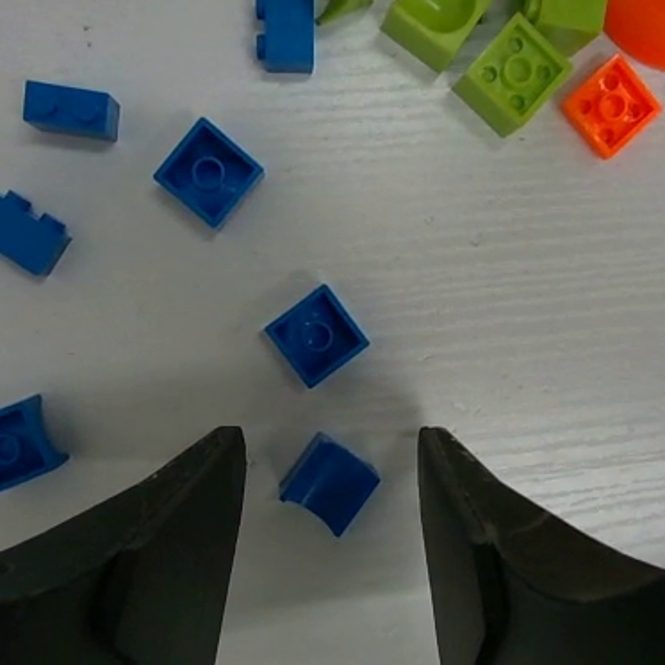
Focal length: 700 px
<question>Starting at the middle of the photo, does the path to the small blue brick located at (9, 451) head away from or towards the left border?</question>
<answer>towards</answer>
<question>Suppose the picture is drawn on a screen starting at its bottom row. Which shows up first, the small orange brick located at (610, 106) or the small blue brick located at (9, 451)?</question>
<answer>the small blue brick</answer>
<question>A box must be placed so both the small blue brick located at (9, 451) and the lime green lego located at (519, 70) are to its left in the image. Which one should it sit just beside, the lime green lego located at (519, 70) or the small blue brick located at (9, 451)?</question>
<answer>the lime green lego</answer>
